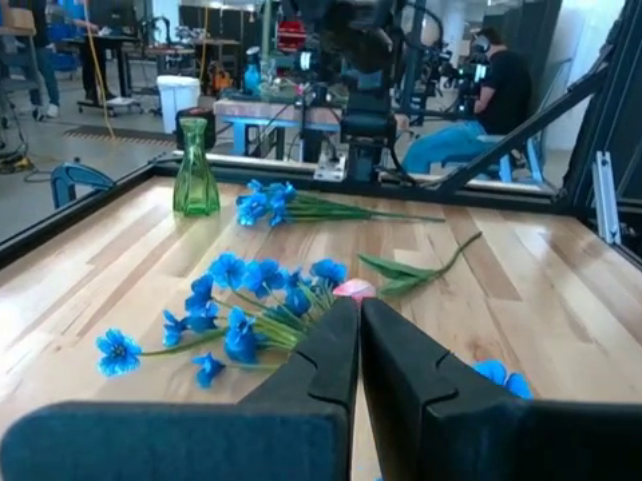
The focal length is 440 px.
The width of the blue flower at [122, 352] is 2.5 cm.
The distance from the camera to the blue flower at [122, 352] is 29.5 cm.
